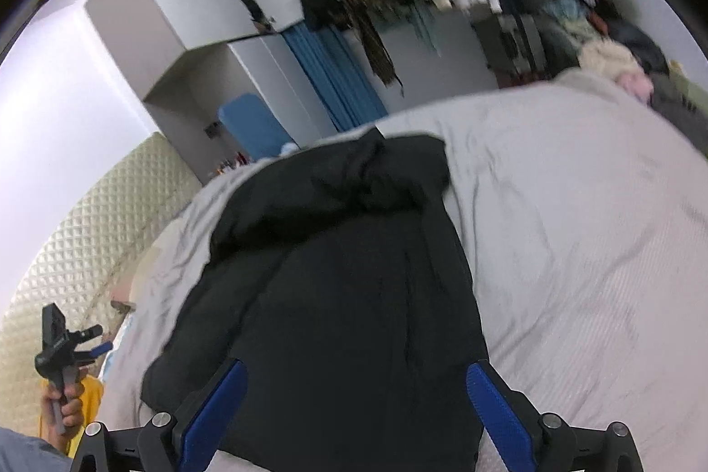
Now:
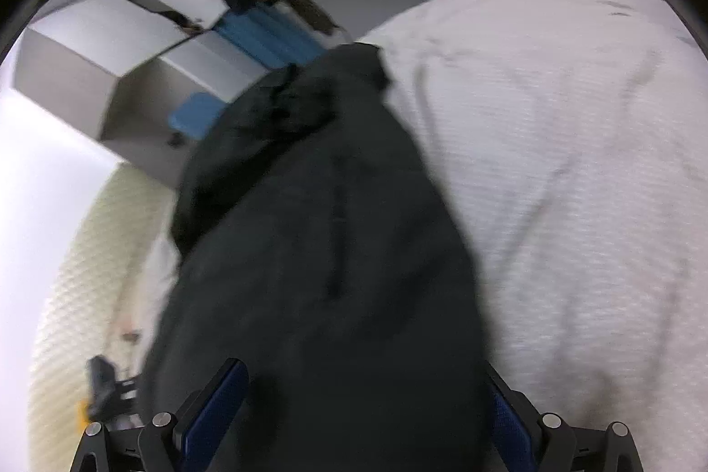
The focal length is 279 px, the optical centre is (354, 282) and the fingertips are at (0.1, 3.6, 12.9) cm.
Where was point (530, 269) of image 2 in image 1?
[513, 367]
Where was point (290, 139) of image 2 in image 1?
[361, 210]
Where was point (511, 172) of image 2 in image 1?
[518, 304]
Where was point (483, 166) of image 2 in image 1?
[501, 295]
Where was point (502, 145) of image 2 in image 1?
[517, 284]
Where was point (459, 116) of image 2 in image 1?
[495, 248]
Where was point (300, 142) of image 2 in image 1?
[369, 216]
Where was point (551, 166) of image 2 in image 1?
[543, 306]
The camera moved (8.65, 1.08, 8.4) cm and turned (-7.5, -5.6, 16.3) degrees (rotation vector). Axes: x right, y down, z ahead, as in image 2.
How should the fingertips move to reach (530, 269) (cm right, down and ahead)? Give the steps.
Same point in image 1: (513, 367)
Lens distortion: too large to triangulate
Estimated depth ≈ 12.3 cm
Right of the camera ≈ 9.1 cm
Down from the camera ≈ -0.7 cm
From the fingertips = (right, down, depth) − fingertips = (9.1, -0.7, 12.3) − (0.1, 3.6, 12.9) = (9.0, -4.3, -0.6) cm
If I closed now, would that point be between the fingertips? no
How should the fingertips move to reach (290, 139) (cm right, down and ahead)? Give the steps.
Same point in image 1: (361, 210)
Lens distortion: too large to triangulate
Estimated depth ≈ 28.5 cm
Right of the camera ≈ -7.4 cm
Down from the camera ≈ -16.6 cm
From the fingertips = (right, down, depth) − fingertips = (-7.4, -16.6, 28.5) − (0.1, 3.6, 12.9) = (-7.5, -20.2, 15.6) cm
If I closed now, would that point be between the fingertips? no
